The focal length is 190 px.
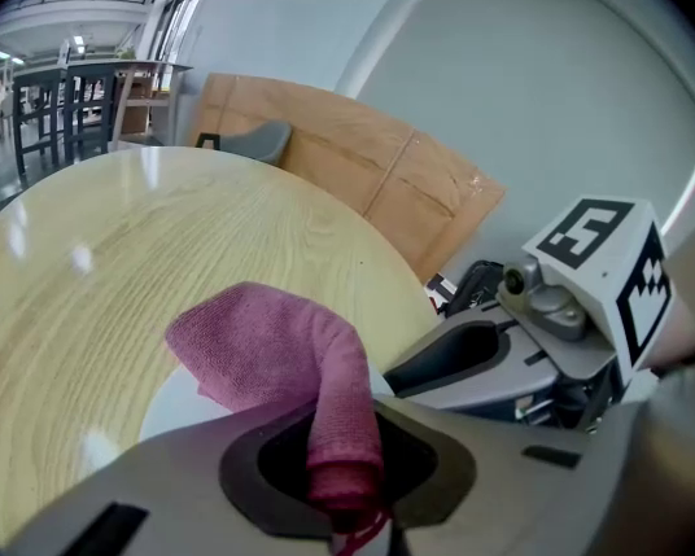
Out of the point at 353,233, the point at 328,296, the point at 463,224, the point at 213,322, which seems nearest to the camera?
the point at 213,322

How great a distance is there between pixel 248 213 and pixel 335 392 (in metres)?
0.235

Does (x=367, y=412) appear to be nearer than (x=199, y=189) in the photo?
Yes

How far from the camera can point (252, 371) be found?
9.6cm

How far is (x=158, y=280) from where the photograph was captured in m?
0.112

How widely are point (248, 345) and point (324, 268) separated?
132 mm

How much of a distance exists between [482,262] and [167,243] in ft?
3.771

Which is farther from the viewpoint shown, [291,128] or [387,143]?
[291,128]

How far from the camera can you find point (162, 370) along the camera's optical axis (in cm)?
7.8

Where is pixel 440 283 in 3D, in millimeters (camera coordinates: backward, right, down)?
(-1024, 510, 23)

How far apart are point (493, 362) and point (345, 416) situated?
3.50 inches

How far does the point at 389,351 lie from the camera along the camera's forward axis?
17.7 cm

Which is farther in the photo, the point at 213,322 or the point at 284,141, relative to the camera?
the point at 284,141

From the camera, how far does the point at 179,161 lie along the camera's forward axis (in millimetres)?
244

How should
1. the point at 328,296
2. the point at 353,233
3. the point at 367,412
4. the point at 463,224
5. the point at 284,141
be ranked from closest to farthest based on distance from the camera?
the point at 367,412
the point at 328,296
the point at 353,233
the point at 463,224
the point at 284,141

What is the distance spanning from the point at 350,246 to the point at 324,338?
19.7 cm

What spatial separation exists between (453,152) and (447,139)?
0.263 metres

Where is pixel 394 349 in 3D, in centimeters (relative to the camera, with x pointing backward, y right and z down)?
(-18.3, 4.7, 7.0)

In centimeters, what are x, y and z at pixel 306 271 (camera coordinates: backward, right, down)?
(-20.2, -4.3, -0.7)

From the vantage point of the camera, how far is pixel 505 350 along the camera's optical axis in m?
0.094

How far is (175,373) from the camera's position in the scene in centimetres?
8.1

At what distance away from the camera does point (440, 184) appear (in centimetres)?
69.1

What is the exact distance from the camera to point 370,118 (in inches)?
27.21
